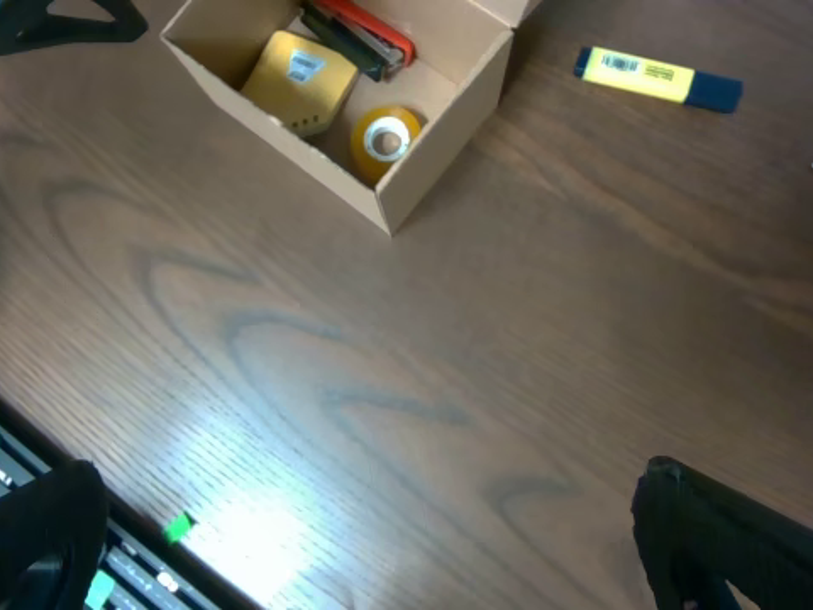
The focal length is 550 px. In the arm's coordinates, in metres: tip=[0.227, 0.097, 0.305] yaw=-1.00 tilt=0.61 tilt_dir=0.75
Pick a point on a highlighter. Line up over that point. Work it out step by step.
Highlighter: at (622, 70)
Where the gripper would land: (419, 424)
Gap right in the image: about 0.157 m
Gap up in the image: about 0.262 m
Image right, in the arm's axes = (cos(yaw), sin(yaw)) = (cos(-1.00), sin(-1.00)) = (0.540, -0.841)
Image up, in the arm's axes = (-sin(yaw), cos(yaw)) = (0.841, 0.540)
Move = gap right * image right + gap up * image up = 0.157 * (0.540, -0.841) + 0.262 * (0.841, 0.540) = (0.305, 0.009) m
Goal = tip + move = (0.227, 0.097) + (0.305, 0.009) = (0.532, 0.106) m
Distance to move = sqrt(0.305^2 + 0.009^2) = 0.305 m
Lined up before the move (within 0.02 m)? 0.305 >= 0.02, so no
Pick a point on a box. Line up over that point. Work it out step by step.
Box: at (219, 31)
Where the gripper would land: (419, 424)
Gap right in the image: about -0.140 m
Gap up in the image: about 0.286 m
Image right, in the arm's axes = (cos(yaw), sin(yaw)) = (cos(-1.00), sin(-1.00)) = (0.540, -0.841)
Image up, in the arm's axes = (-sin(yaw), cos(yaw)) = (0.841, 0.540)
Move = gap right * image right + gap up * image up = -0.140 * (0.540, -0.841) + 0.286 * (0.841, 0.540) = (0.165, 0.272) m
Goal = tip + move = (0.227, 0.097) + (0.165, 0.272) = (0.392, 0.369) m
Distance to move = sqrt(0.165^2 + 0.272^2) = 0.318 m
Lined up before the move (within 0.02 m)? 0.318 >= 0.02, so no
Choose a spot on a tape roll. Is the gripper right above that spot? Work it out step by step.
Tape roll: at (388, 127)
Where the gripper would land: (419, 424)
Gap right in the image: about -0.019 m
Gap up in the image: about 0.224 m
Image right, in the arm's axes = (cos(yaw), sin(yaw)) = (cos(-1.00), sin(-1.00)) = (0.540, -0.841)
Image up, in the arm's axes = (-sin(yaw), cos(yaw)) = (0.841, 0.540)
Move = gap right * image right + gap up * image up = -0.019 * (0.540, -0.841) + 0.224 * (0.841, 0.540) = (0.178, 0.137) m
Goal = tip + move = (0.227, 0.097) + (0.178, 0.137) = (0.405, 0.234) m
Distance to move = sqrt(0.178^2 + 0.137^2) = 0.225 m
Lined up (within 0.02 m)? 0.225 >= 0.02, so no
